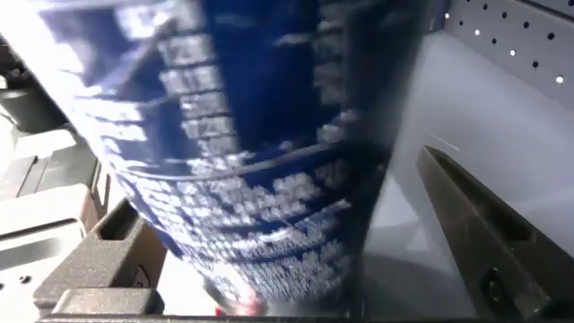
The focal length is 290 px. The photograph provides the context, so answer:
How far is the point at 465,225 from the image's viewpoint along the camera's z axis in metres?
0.088

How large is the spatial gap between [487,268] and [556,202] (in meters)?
0.157

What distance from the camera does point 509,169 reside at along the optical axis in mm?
206

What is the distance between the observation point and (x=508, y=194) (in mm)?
193

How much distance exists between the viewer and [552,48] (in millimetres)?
252

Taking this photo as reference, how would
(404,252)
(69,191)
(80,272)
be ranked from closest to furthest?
(80,272) → (404,252) → (69,191)

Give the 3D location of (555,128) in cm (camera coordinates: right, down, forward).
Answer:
(20.7, -2.3, 22.7)

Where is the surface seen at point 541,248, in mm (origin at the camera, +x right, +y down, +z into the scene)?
(62, 22, 71)

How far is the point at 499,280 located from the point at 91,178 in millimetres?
427

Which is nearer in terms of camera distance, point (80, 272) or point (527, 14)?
point (80, 272)

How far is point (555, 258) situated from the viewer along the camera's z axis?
69 mm

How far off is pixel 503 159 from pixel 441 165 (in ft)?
0.501

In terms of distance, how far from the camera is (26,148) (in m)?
0.406

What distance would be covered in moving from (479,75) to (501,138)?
0.299 feet

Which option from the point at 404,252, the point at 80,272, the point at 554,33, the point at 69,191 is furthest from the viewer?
the point at 69,191

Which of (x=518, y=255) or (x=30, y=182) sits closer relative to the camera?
(x=518, y=255)

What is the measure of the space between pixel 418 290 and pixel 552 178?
0.414 ft

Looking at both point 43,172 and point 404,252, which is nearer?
point 404,252

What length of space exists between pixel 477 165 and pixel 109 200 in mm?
424

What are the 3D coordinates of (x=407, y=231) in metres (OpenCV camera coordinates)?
(0.076, 0.046, 0.184)

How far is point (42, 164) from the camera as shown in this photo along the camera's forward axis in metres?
0.391

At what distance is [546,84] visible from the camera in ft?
0.850

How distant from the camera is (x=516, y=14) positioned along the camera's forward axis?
0.908 ft
